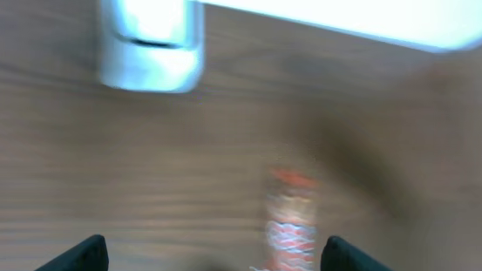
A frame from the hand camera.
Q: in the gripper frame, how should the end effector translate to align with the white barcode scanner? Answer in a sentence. To line the gripper up with the white barcode scanner, it should move 6.4 cm left and 6.3 cm up.
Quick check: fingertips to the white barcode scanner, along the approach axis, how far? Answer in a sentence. Only counting the approach direction, the white barcode scanner is forward of the fingertip plane by 25.4 cm.
